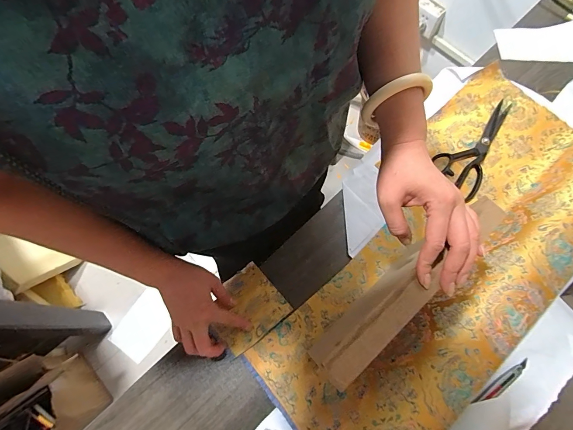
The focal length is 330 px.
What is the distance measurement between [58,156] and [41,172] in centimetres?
1.5

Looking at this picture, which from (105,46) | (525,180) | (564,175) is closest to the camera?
(105,46)

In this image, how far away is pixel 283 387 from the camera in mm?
493

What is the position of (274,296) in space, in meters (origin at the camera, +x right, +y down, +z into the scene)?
(-0.020, 0.136, 0.543)

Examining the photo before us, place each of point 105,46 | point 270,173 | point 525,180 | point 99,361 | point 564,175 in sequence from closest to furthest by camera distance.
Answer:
point 105,46, point 270,173, point 564,175, point 525,180, point 99,361

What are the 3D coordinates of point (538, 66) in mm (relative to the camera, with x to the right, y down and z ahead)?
(540, -319, 687)

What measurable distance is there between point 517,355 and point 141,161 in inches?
23.51

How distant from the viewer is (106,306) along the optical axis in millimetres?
1235

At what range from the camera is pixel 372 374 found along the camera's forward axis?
1.513 feet

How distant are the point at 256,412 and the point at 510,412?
14.53 inches

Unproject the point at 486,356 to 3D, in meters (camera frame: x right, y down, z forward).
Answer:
(0.269, 0.191, 0.433)

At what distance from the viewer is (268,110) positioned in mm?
222

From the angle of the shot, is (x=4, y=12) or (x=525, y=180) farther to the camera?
(x=525, y=180)

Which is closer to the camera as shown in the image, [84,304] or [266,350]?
[266,350]

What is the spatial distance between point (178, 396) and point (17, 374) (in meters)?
0.671

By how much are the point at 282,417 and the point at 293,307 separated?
0.157m

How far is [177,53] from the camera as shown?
16.5 cm

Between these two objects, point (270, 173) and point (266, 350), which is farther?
point (266, 350)

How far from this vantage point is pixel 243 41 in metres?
0.174

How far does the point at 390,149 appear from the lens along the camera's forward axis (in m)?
0.342

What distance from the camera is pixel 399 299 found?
325 millimetres

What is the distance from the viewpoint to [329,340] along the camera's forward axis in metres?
0.519

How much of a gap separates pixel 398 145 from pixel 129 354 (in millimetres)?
1217
